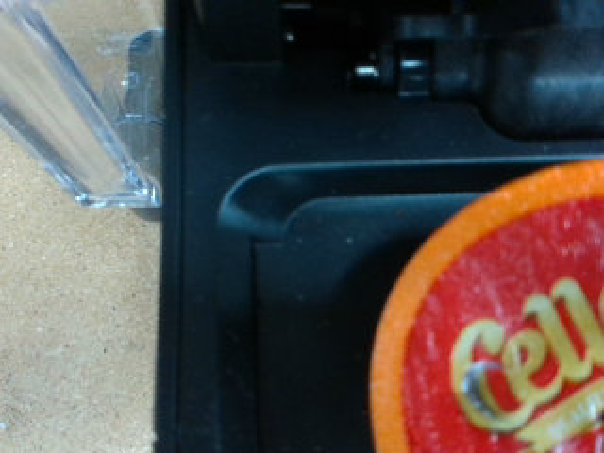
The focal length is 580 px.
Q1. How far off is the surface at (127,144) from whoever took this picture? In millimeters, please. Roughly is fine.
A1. 175 millimetres from the camera.

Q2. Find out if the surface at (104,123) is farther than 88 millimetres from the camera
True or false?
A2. True.

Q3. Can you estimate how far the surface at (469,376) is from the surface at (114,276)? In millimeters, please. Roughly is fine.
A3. 318 millimetres

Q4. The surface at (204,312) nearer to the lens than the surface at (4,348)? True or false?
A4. True.

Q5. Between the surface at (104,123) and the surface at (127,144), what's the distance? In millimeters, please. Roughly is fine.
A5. ~20 millimetres

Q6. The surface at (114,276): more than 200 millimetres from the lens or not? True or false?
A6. True.

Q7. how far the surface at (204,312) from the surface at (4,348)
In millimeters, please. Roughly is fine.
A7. I get 311 millimetres.

